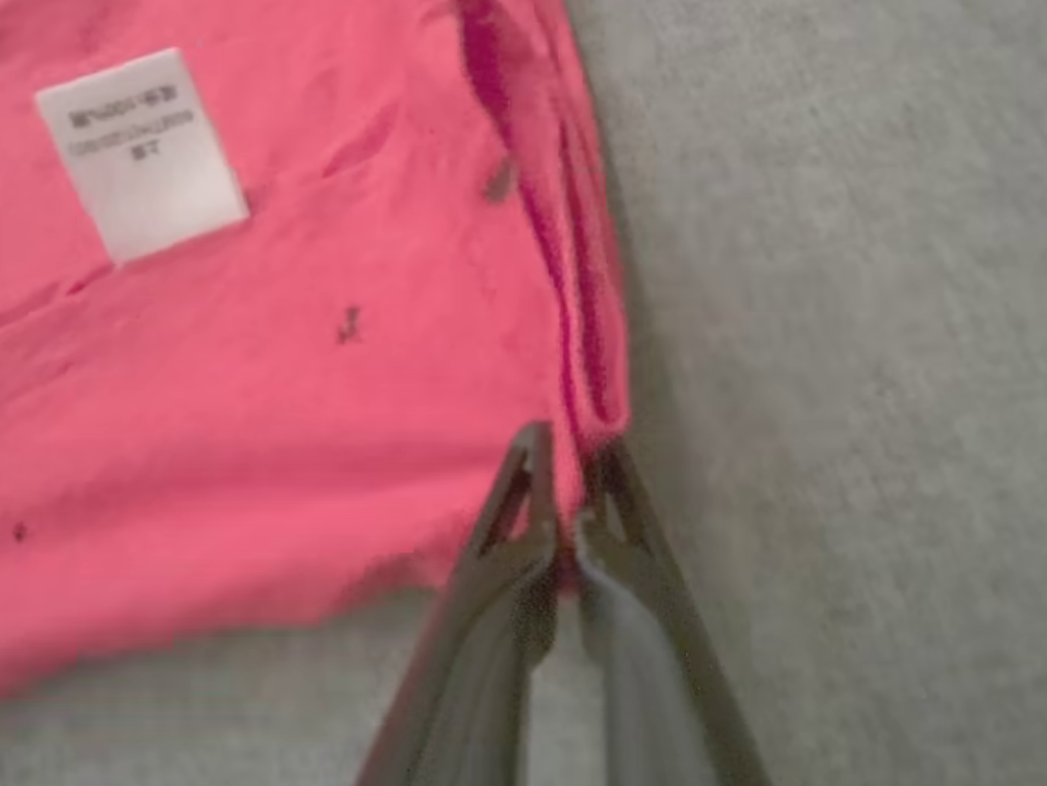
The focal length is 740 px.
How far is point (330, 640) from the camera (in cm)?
12.2
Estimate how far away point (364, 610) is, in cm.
12.2
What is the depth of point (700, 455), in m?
0.118
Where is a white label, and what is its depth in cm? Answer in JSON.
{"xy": [140, 155], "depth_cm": 13.6}
